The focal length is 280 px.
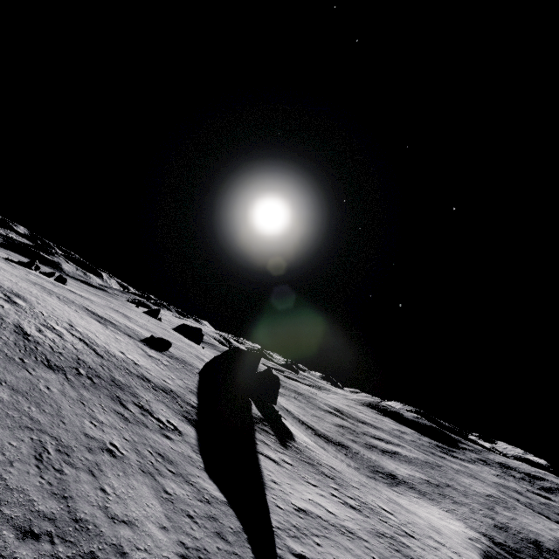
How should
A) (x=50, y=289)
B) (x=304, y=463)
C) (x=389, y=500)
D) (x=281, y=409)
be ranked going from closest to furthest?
1. (x=304, y=463)
2. (x=389, y=500)
3. (x=50, y=289)
4. (x=281, y=409)

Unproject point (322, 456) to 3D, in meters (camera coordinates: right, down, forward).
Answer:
(4.91, 20.08, 31.73)

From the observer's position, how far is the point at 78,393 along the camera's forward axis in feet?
45.9

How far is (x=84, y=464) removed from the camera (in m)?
10.0

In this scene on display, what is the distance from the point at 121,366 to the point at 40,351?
6724 millimetres

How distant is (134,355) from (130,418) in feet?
43.1

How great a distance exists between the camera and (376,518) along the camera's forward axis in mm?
20750

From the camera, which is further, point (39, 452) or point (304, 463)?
point (304, 463)

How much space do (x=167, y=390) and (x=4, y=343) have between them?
1166 cm

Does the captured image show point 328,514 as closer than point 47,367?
No

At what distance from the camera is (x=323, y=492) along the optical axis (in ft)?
67.3

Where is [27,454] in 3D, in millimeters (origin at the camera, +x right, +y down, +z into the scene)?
(-7973, 5541, 8844)

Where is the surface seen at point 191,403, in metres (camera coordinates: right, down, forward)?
(-7.38, 10.46, 23.48)

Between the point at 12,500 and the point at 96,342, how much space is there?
1769 cm

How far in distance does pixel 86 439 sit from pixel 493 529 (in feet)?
298

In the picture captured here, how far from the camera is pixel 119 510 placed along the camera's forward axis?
9125 mm

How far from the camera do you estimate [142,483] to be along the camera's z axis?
11.1 m

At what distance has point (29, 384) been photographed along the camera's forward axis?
12062 millimetres

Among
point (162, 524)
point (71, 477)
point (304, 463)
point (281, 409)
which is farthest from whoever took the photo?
point (281, 409)

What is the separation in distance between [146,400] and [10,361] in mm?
7893

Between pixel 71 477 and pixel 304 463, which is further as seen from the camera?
pixel 304 463

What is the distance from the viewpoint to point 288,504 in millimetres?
16172

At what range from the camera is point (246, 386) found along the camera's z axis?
38.3 metres
